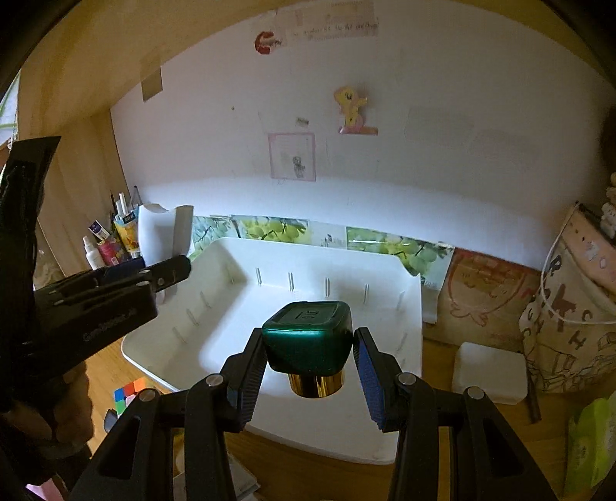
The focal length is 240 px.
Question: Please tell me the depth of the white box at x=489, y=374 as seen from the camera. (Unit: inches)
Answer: 9.7 in

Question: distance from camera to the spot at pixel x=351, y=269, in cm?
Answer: 34.5 cm

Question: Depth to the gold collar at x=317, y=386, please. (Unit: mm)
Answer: 112 mm

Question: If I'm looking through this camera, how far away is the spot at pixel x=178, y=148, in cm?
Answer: 36.9 cm

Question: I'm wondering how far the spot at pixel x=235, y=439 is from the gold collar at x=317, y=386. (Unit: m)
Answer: 0.213 m

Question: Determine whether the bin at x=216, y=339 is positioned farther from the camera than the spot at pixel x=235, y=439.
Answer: yes

